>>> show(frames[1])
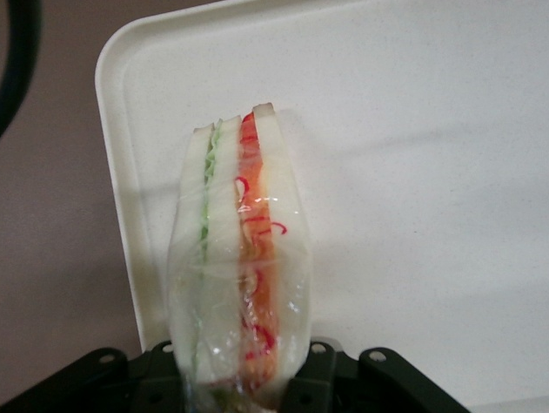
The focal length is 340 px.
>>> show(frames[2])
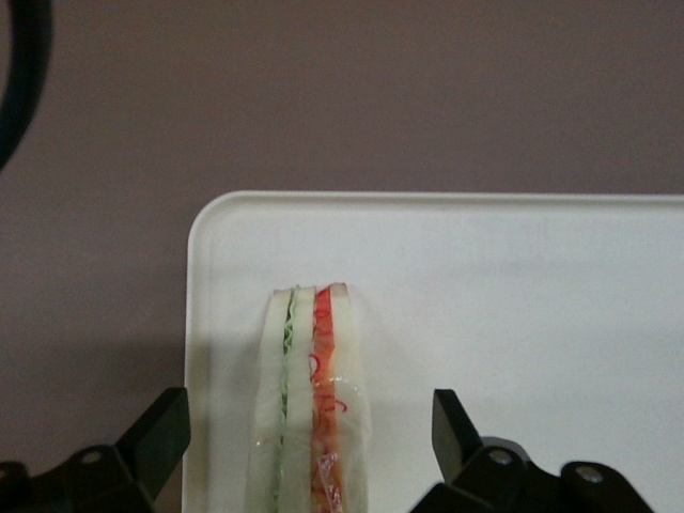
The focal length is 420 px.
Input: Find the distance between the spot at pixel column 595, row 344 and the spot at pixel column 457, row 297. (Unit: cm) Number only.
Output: 9.7
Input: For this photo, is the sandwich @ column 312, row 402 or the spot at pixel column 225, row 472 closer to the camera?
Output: sandwich @ column 312, row 402
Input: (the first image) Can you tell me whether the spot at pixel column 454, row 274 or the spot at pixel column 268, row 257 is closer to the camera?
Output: spot at pixel column 268, row 257
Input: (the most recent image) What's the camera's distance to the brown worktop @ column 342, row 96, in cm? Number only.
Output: 27.9
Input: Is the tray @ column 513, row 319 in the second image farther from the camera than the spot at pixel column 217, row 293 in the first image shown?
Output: Yes.
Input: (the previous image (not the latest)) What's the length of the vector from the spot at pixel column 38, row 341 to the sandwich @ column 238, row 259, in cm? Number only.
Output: 17.4
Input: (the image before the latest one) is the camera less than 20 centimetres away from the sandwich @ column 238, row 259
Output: Yes.
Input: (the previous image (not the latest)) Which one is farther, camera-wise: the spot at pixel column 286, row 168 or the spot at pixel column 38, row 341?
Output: spot at pixel column 38, row 341
